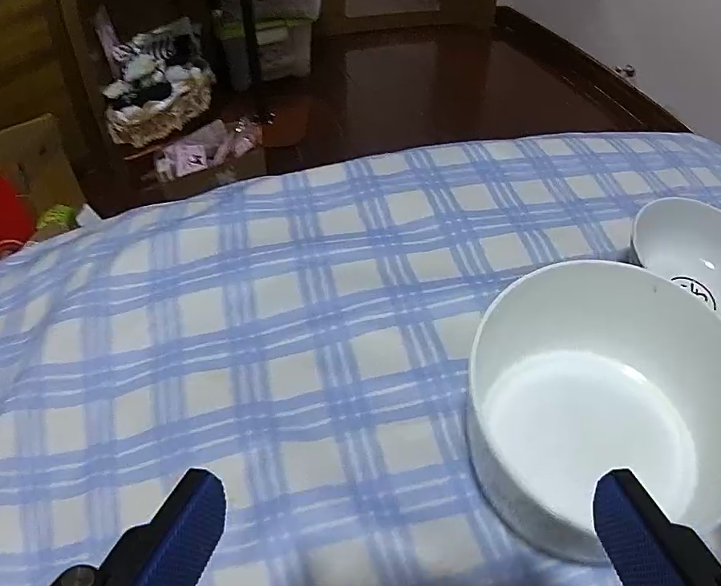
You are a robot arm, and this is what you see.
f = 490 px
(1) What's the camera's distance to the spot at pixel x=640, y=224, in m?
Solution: 0.276 m
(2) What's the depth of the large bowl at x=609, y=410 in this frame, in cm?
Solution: 24.4 cm
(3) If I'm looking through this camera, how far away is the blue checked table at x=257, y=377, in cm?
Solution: 27.3 cm
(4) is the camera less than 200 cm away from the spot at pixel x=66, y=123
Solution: yes
